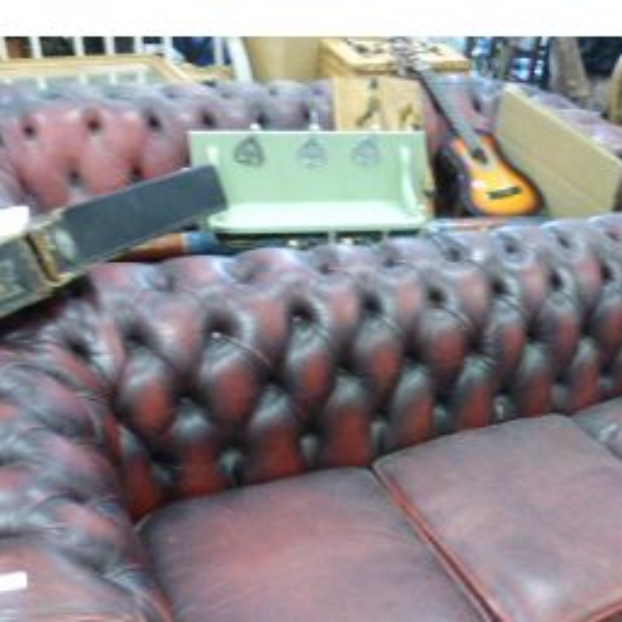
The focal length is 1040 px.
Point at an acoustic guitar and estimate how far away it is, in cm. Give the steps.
Position in the image: (470, 159)
Endpoints: (397, 44), (506, 215)
Apparent size = √((506 - 397)² + (215 - 44)²) = 203 px
Physical size ≈ 63.0 cm
Distance = focal length · physical size / apparent size = 1040 · 63.0 / 203 = 322.8 cm
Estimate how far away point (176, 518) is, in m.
2.054
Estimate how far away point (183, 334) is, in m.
2.015
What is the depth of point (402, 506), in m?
2.183
